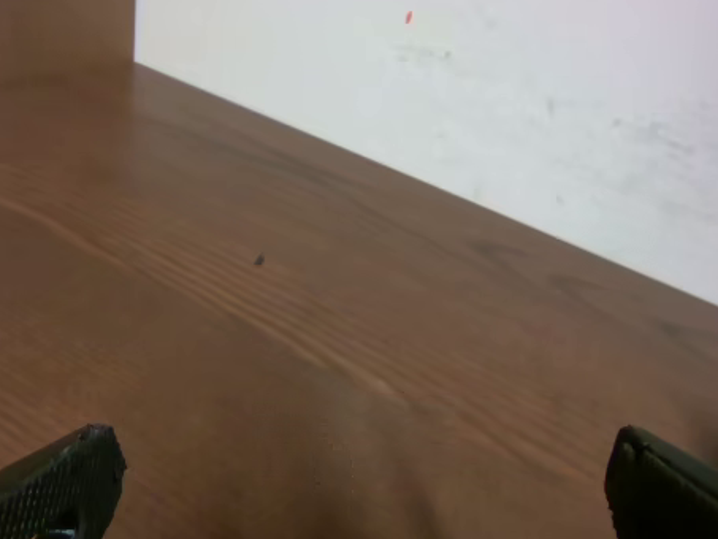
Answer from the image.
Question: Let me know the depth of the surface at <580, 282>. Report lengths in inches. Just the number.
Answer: 20.9

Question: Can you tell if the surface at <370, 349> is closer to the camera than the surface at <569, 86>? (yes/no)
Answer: Yes

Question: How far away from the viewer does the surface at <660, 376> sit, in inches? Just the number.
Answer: 17.1

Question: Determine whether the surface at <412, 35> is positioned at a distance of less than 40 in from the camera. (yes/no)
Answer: Yes

